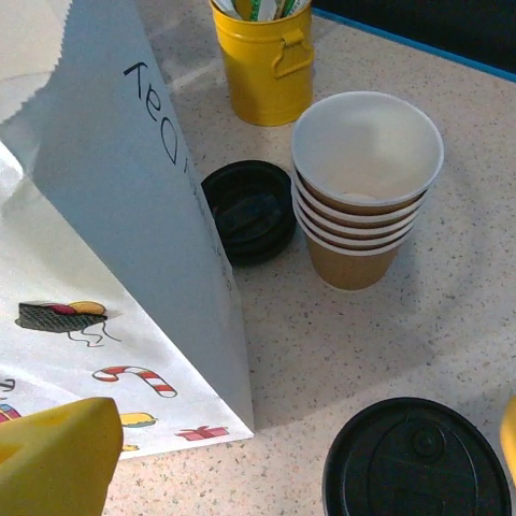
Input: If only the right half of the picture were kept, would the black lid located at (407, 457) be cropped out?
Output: no
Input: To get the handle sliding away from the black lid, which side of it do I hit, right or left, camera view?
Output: right
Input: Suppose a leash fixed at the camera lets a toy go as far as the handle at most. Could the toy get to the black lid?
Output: yes
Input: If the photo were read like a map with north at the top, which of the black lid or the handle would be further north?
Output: the handle
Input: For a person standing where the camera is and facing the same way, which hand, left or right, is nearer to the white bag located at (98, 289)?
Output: left
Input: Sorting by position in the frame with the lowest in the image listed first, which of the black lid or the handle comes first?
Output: the black lid
